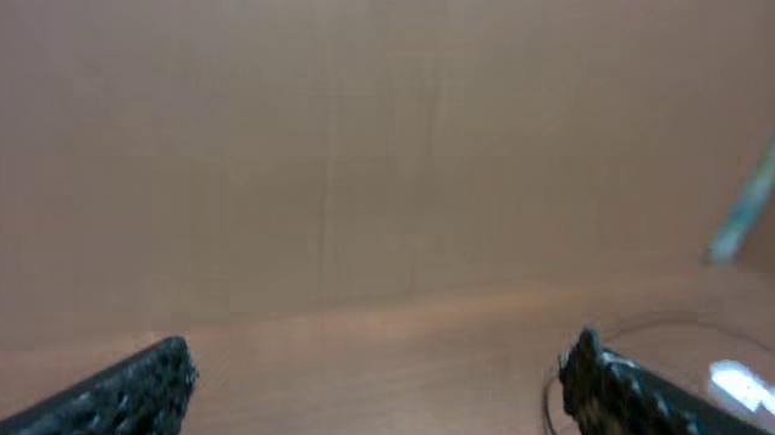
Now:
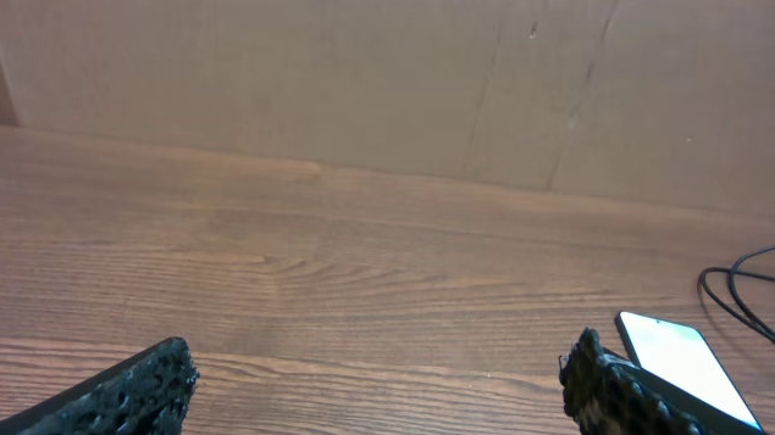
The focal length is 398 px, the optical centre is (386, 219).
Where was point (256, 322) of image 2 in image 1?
out of view
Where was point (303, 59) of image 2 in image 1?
[116, 235]
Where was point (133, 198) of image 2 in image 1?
out of view
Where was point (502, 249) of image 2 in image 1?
[360, 415]
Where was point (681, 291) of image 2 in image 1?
[531, 418]
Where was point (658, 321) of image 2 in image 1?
out of view
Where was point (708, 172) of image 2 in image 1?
[551, 251]
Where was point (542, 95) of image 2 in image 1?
[385, 221]
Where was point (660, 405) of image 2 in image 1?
on the gripper
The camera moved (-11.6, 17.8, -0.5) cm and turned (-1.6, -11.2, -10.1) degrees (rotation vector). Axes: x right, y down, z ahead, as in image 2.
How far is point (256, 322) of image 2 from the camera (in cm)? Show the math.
In image 1: out of view, so can't triangulate
Depth ~ 32.2 cm
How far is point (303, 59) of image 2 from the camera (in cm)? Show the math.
In image 1: (116, 235)
Lens distortion: small
Without the rotation = (116, 235) rotated by (1.6, 11.2, 10.1) degrees = (219, 186)
Shift in y = 186 - 59 = 127 px
Pixels from centre = 186 - 219 = -33 px
Depth = (focal length * move down - pixels from centre * move ahead) / shift = (398 * 17.8 - (-33) * (-0.5)) / 127 = (7084.4 - 16.5) / 127 = 7067.9 / 127 = 55.7 cm
